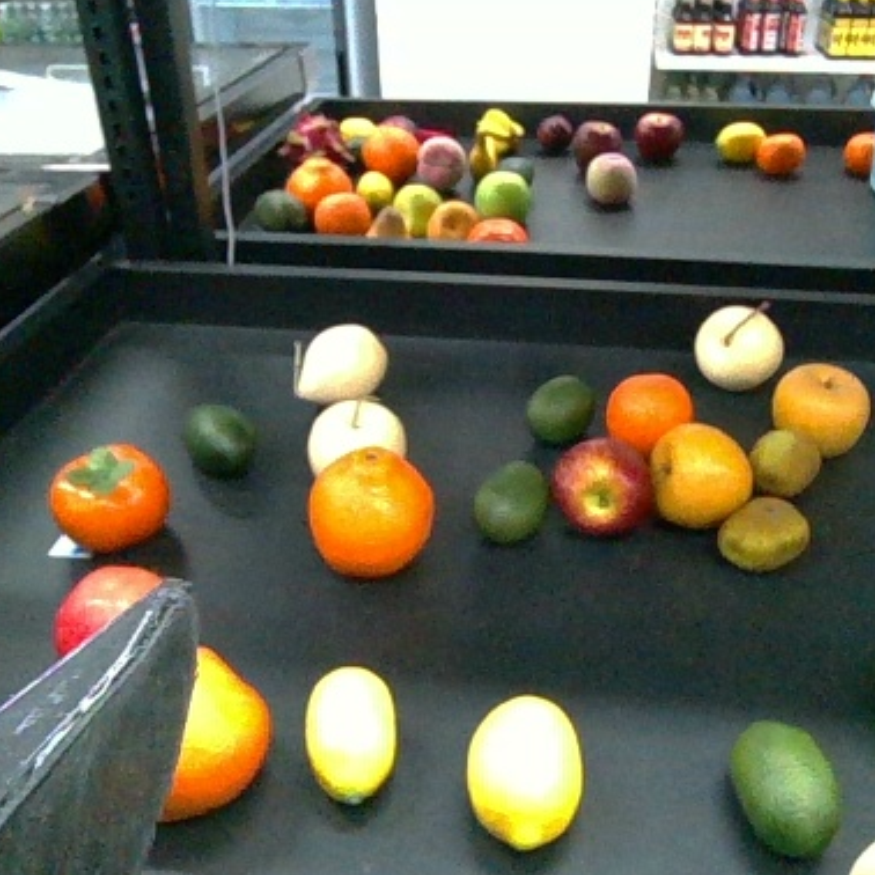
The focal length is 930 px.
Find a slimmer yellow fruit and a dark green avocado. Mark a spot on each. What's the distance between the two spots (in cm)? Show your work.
Slimmer yellow fruit: pixel (353, 732), depth ≈ 54.0 cm
Dark green avocado: pixel (788, 783), depth ≈ 51.5 cm
Gap in the image plane ≈ 24.9 cm
Depth gap = 54.0 − 51.5 = 2.5 cm
Total distance = √(gap in the image plane² + depth gap²) = √(24.9² + 2.5²) = 25.0 cm
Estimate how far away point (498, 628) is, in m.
0.676
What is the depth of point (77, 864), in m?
0.077
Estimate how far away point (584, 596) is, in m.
0.706
